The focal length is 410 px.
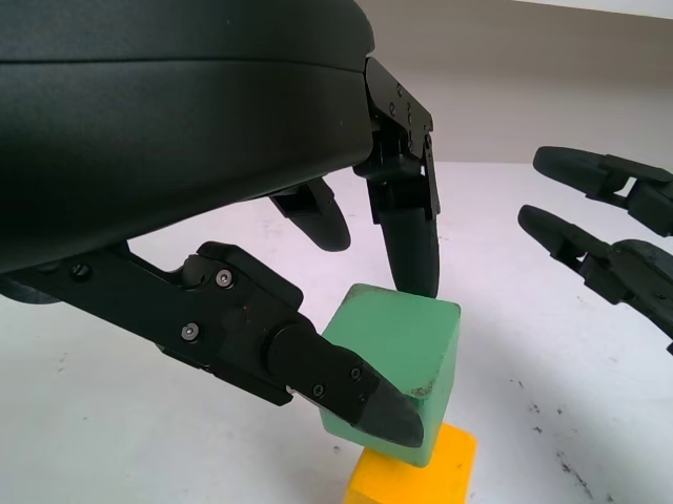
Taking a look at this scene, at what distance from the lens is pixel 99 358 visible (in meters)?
0.299

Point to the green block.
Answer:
[405,358]

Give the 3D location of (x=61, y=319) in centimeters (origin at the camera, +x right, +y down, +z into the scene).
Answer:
(-21.6, 5.7, 32.3)

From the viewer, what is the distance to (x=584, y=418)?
28.7 centimetres

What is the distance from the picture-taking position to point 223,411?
0.274 m

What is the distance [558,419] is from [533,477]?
0.051m

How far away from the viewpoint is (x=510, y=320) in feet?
1.144

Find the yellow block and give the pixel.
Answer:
(421, 478)

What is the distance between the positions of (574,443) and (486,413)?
0.058 m

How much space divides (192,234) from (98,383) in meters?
0.165

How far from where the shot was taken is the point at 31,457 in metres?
0.246

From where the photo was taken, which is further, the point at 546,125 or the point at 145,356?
the point at 546,125

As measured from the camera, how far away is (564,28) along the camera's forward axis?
0.483 meters

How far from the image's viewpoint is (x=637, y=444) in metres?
0.275

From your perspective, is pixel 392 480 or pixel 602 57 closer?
pixel 392 480

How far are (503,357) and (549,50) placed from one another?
1.288ft

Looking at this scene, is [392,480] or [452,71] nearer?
[392,480]

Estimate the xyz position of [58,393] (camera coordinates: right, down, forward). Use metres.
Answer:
(-0.188, 0.099, 0.277)

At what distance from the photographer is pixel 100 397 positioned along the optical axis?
0.276 metres
